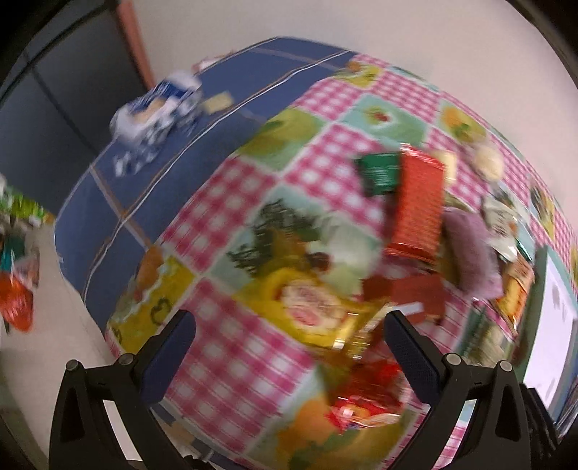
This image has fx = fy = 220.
Let me know the depth of point (174, 152).
I'd say 25.0 centimeters.
what is distance of point (426, 179) to the camera
Maybe 18.8 centimeters.
What's the depth to point (154, 376)?
It's roughly 6.0 centimeters from the lens.
